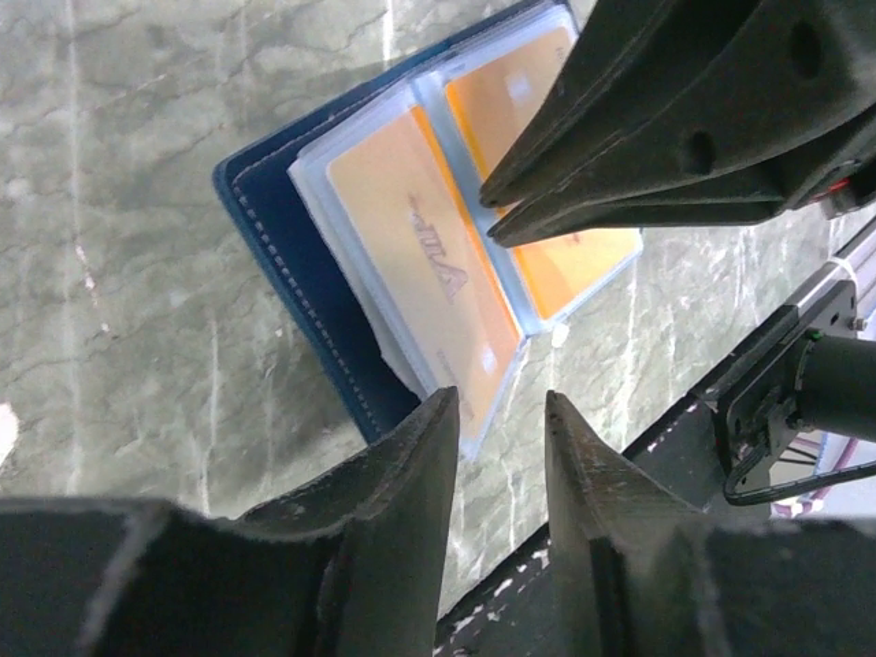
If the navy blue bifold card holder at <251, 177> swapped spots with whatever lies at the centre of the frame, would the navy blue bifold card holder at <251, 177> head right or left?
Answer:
right
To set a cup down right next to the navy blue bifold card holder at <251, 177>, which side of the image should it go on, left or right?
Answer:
left
